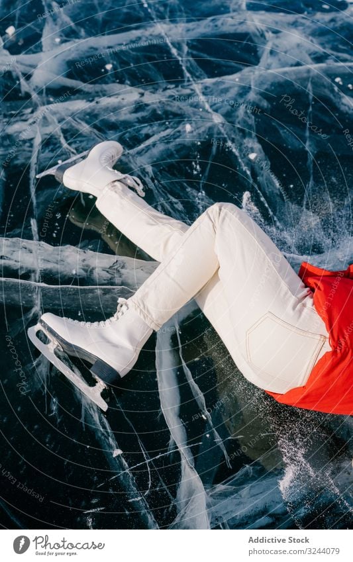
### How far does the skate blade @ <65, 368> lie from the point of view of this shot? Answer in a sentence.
In this image, the depth of the skate blade @ <65, 368> is roughly 231.8 cm.

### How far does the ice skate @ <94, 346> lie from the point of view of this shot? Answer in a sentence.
In this image, the depth of the ice skate @ <94, 346> is roughly 224.6 cm.

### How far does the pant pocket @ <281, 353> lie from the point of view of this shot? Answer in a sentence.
In this image, the depth of the pant pocket @ <281, 353> is roughly 209.1 cm.

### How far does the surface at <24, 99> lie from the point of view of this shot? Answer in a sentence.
In this image, the depth of the surface at <24, 99> is roughly 269.9 cm.

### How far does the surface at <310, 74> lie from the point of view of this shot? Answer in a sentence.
In this image, the depth of the surface at <310, 74> is roughly 282.7 cm.

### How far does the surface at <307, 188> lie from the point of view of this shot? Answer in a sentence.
In this image, the depth of the surface at <307, 188> is roughly 264.3 cm.

